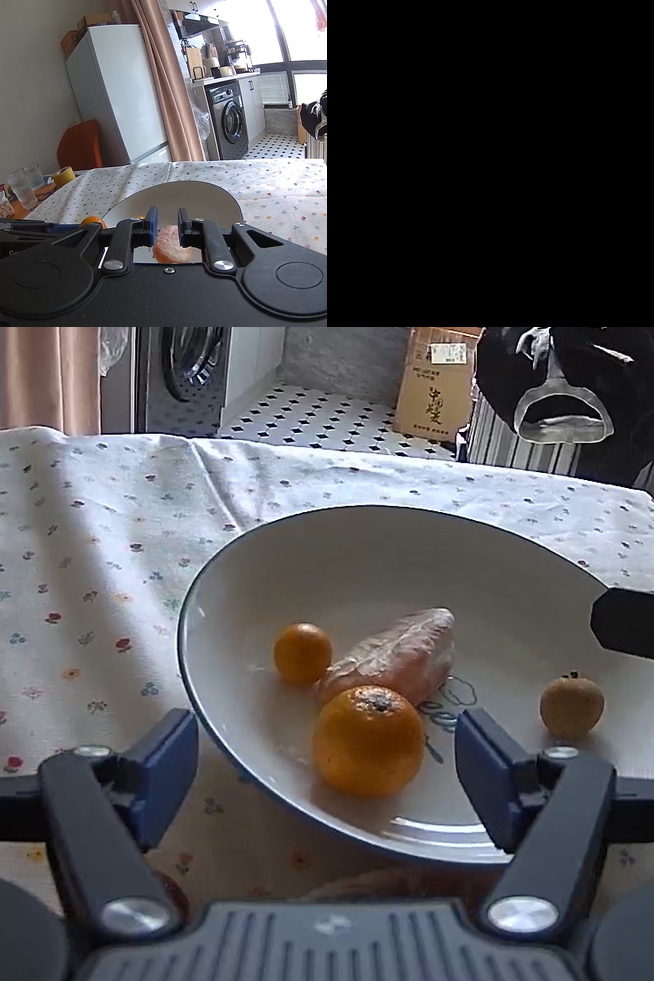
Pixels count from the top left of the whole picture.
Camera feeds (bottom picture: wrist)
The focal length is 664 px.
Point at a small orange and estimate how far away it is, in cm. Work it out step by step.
Location: (303, 653)
Edges: (302, 623), (302, 686)
Size in pixels = 686 - 623 = 63 px
Physical size ≈ 2.5 cm
Distance = focal length * physical size / size in pixels = 664 * 2.5 / 63 = 26.3 cm
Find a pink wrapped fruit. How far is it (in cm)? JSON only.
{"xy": [393, 654], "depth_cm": 26.0}
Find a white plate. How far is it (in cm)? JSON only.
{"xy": [431, 541], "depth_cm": 33.1}
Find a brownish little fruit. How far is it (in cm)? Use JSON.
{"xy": [573, 706], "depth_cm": 24.9}
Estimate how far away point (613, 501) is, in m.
0.49
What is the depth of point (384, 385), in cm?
269.0
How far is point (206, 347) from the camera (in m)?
1.88
